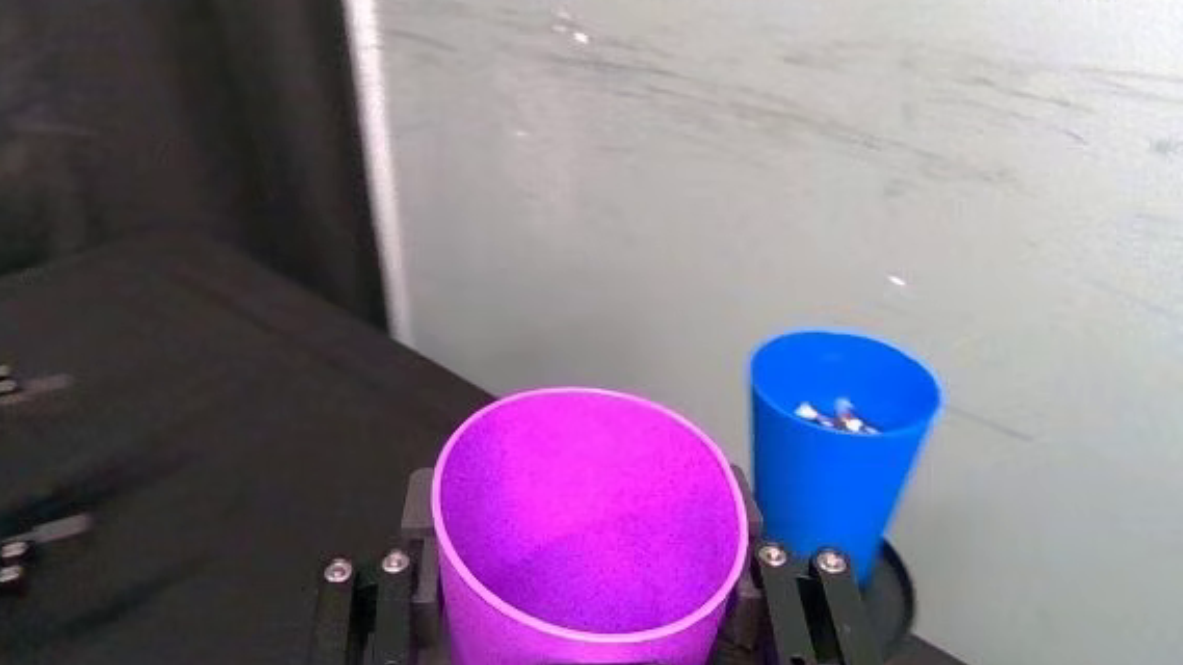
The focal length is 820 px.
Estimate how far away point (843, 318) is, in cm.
65.5
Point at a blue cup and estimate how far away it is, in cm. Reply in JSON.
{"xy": [838, 441], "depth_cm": 26.1}
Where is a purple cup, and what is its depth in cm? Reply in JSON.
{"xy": [593, 537], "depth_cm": 16.9}
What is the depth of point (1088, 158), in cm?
49.4
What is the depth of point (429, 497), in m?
0.151
